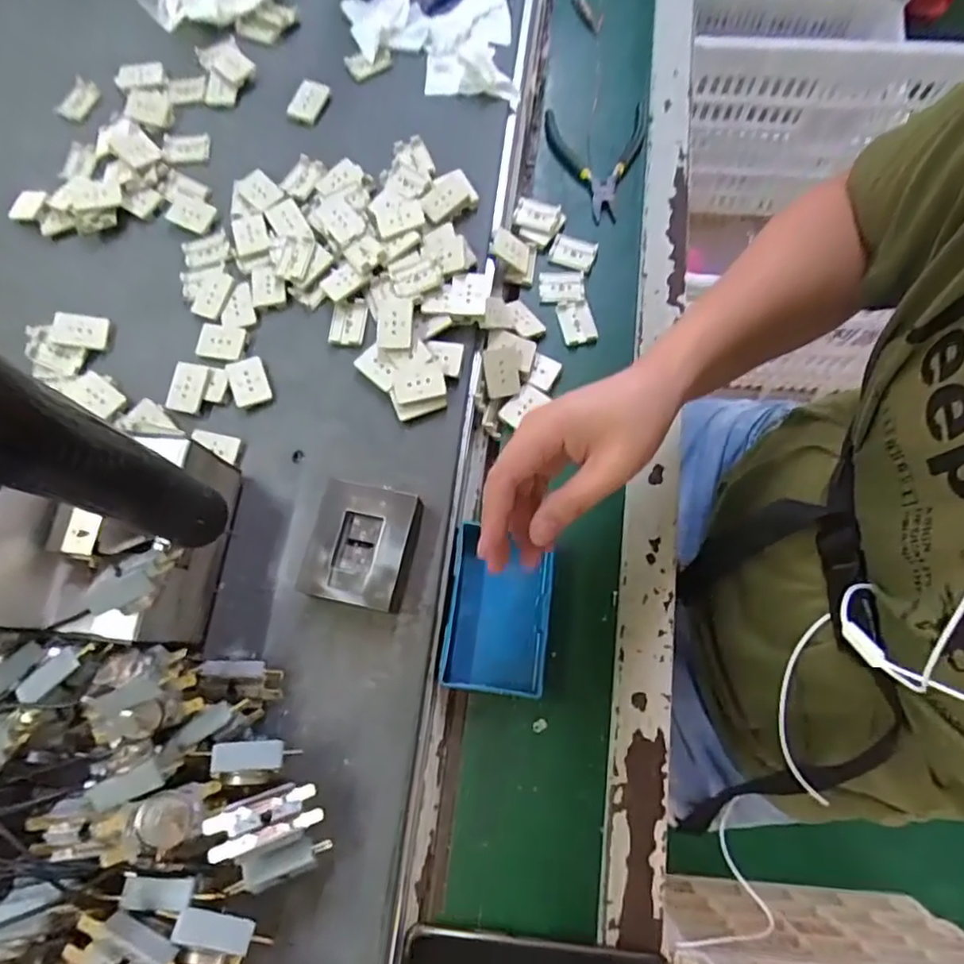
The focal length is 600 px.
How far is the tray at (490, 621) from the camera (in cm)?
43.5
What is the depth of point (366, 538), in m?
0.400
